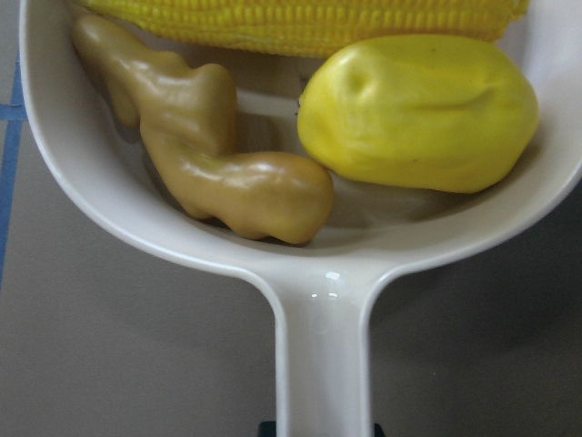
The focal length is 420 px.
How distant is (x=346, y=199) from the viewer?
19.2 centimetres

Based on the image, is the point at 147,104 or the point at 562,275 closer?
the point at 147,104

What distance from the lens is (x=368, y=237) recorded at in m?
0.18

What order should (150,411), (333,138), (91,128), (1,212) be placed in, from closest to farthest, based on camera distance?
(333,138), (91,128), (150,411), (1,212)

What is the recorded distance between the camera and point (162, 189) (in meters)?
0.19

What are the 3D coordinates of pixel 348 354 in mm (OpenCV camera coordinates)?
(18, 41, 131)

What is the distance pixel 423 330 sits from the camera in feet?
0.67

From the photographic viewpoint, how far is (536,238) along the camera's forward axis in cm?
20.4

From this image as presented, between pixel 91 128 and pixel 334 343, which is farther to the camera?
pixel 91 128

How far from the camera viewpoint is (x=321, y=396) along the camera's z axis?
129 mm

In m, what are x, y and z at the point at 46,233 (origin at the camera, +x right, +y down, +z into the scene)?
(-0.137, 0.007, 0.236)

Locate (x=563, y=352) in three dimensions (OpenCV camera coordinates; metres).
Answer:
(0.128, 0.062, 0.198)

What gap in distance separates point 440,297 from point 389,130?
0.10 metres

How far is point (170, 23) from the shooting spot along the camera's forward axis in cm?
16.6

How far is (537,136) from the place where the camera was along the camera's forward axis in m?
0.17

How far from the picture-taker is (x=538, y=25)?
0.18 metres

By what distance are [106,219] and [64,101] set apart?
60 mm

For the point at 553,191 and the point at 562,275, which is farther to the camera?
the point at 562,275

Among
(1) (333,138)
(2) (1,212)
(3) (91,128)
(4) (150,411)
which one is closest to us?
(1) (333,138)

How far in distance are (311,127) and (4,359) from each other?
21.3 cm

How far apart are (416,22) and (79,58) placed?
14.0 centimetres

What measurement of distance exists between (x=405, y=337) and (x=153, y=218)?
0.427ft

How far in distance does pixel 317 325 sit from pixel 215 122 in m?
0.09
